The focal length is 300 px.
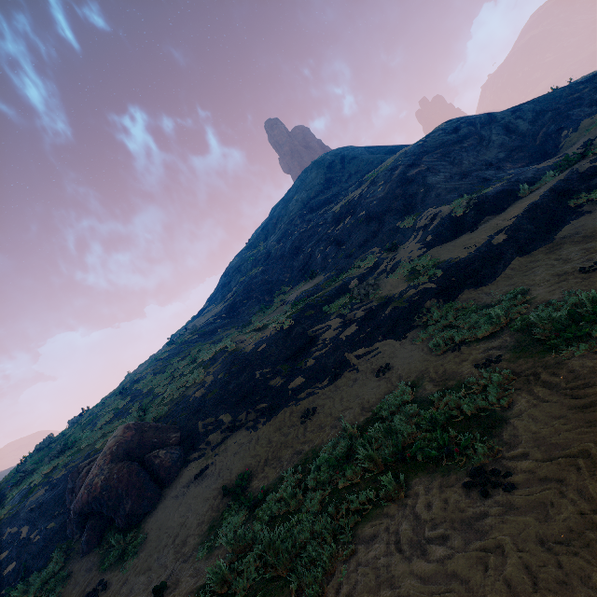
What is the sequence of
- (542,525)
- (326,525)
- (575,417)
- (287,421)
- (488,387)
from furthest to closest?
1. (287,421)
2. (488,387)
3. (326,525)
4. (575,417)
5. (542,525)

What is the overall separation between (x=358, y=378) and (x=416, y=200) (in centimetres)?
1430

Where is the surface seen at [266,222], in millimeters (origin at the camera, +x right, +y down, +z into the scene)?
(-4781, -11294, 44344)

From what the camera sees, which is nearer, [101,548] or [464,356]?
[464,356]

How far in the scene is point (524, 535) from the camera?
271 centimetres

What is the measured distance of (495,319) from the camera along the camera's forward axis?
23.9ft

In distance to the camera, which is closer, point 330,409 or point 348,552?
point 348,552

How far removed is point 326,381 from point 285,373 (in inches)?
82.4

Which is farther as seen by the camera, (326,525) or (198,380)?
(198,380)

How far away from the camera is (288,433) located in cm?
919

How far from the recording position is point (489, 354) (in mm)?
6406

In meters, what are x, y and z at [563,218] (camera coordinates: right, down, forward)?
(9.47, -2.85, 10.66)

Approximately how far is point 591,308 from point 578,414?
2.53 m

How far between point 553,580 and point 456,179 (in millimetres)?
20978

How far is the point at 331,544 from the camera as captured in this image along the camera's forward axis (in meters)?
3.92

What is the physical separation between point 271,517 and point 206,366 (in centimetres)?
1174

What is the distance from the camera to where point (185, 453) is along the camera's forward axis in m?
11.3

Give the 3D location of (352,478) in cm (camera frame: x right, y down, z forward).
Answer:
(95, 317, 526)

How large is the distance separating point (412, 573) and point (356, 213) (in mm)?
22739

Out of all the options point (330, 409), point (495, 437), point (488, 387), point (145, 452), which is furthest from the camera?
point (145, 452)

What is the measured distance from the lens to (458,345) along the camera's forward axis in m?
7.69

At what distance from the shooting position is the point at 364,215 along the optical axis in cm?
2184

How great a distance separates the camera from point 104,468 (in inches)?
410
